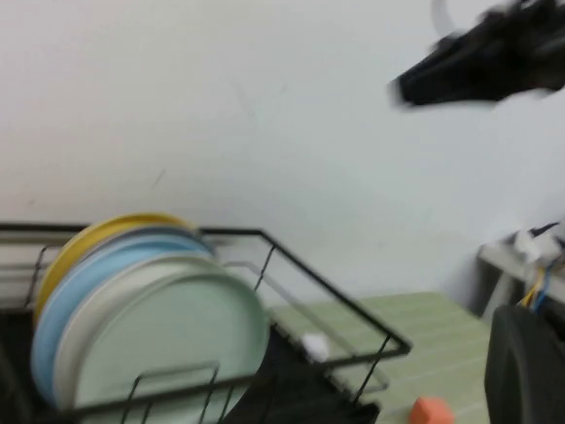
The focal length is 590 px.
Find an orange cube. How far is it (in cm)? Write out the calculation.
Location: (435, 409)
Edge pixels: (411, 410), (450, 410)
Size in pixels = 450 − 411 = 39 px
True size ≈ 4.8 cm
Depth = focal length × true size ÷ size in pixels = 590 × 4.8 ÷ 39 = 72.6 cm
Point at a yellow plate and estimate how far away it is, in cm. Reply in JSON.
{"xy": [95, 233], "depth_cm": 53.3}
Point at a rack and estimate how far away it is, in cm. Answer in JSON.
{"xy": [293, 389], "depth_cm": 73.3}
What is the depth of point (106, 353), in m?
0.506
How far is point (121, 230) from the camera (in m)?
0.520
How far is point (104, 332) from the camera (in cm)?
48.9
